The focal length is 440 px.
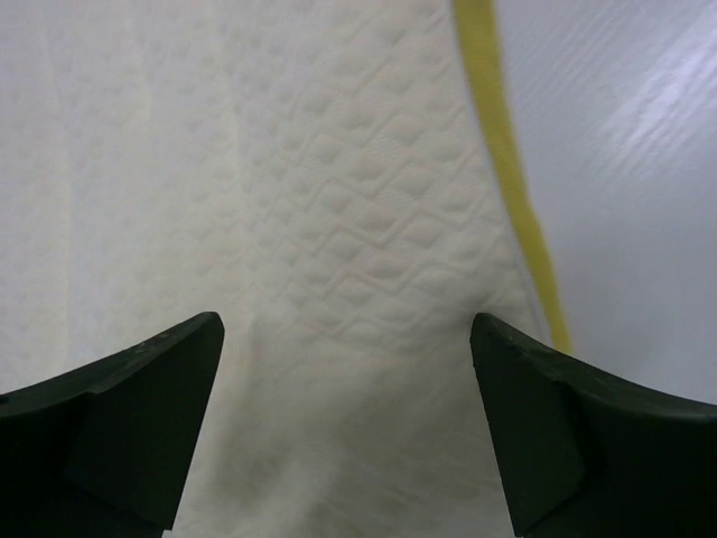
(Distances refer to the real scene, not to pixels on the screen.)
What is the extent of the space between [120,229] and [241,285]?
8.0cm

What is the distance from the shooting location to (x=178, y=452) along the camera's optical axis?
0.386ft

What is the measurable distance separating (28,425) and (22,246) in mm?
236

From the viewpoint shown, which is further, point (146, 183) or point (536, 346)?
point (146, 183)

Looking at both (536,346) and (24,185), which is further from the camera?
(24,185)

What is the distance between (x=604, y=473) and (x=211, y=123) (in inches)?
7.37

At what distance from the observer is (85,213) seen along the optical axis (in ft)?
0.76

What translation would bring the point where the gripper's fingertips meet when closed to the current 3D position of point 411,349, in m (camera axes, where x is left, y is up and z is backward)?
(-0.023, -0.009, -0.002)

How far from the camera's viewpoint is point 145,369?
0.10 meters

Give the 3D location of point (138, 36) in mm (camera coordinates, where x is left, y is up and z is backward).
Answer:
(107, 114, -207)

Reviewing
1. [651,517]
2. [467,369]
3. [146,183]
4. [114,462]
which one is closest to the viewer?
[651,517]

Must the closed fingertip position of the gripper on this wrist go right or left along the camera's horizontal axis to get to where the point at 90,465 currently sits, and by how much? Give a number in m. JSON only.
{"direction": "left", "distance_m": 0.045}

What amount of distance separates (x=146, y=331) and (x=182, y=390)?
0.336ft

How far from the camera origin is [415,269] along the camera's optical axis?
146 mm

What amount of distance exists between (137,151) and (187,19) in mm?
66

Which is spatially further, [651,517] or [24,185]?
[24,185]

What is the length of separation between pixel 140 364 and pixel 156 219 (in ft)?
0.41

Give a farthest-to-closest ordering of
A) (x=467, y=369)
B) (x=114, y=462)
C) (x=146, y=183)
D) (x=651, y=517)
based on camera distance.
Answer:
(x=146, y=183) → (x=467, y=369) → (x=114, y=462) → (x=651, y=517)

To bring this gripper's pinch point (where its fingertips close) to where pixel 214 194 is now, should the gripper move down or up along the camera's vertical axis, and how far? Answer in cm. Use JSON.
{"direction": "up", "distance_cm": 5.2}

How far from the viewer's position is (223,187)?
189 millimetres

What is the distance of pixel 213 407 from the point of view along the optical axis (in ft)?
0.63

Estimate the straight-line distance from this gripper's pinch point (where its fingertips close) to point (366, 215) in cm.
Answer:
3.8

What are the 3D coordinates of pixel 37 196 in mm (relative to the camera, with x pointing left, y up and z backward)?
(184, 45, -246)

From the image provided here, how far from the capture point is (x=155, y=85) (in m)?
0.21

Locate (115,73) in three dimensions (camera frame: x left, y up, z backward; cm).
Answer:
(12.2, 10.0, -21.6)

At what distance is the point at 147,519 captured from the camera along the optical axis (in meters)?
0.10

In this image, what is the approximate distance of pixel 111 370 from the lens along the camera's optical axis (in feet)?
0.31
